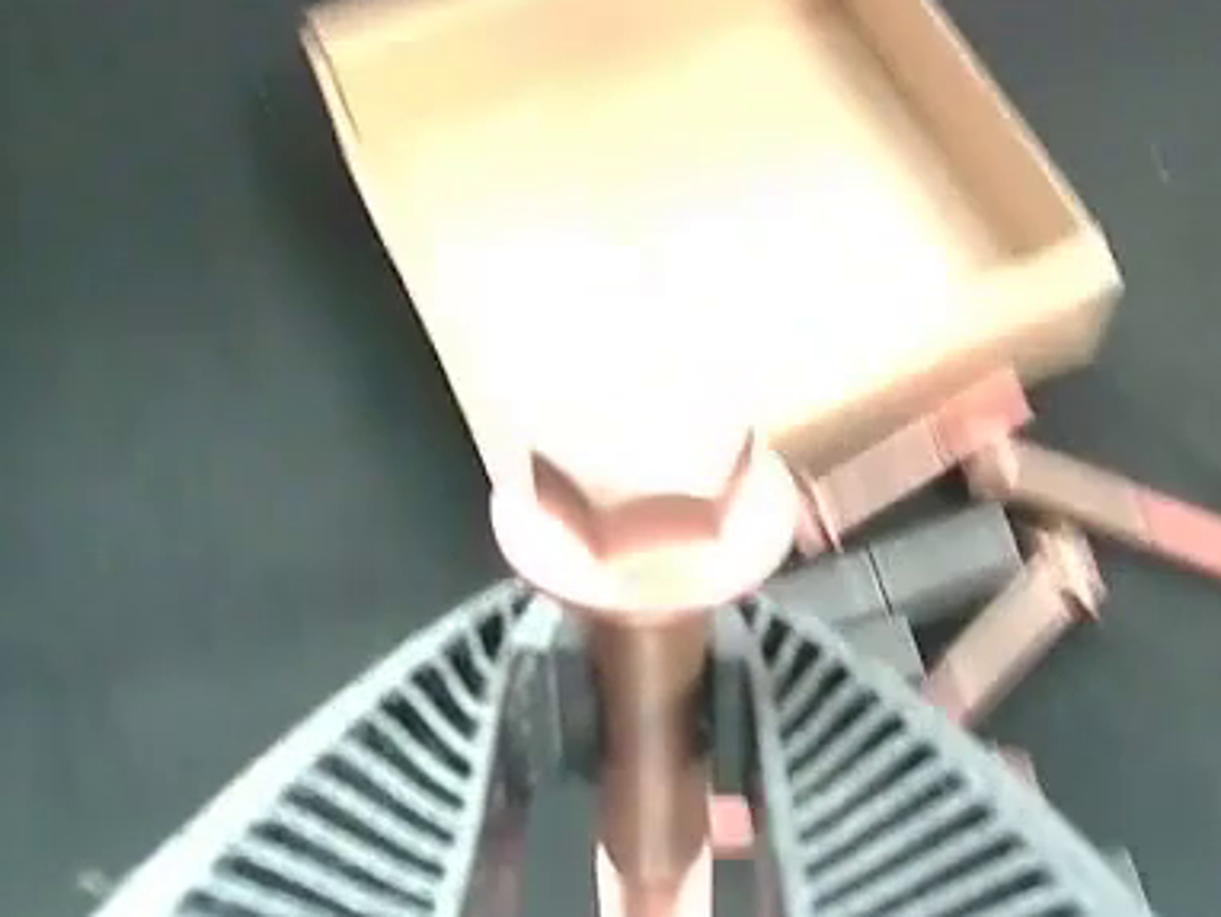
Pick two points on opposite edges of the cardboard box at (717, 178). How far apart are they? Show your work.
True size ~ 18.9 cm
Edges: (415, 297), (983, 74)
Size in pixels = sqrt((983 - 415)**2 + (297 - 74)**2) = 610 px
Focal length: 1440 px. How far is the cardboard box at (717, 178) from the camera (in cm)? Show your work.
Depth = focal length * true size / size in pixels = 1440 * 18.9 / 610 = 44.6 cm
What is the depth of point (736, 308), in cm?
43.7
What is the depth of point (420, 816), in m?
0.098
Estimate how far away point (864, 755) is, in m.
0.106
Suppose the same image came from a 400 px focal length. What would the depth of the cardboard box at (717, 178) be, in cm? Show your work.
Depth = focal length * true size / size in pixels = 400 * 18.9 / 610 = 12.4 cm
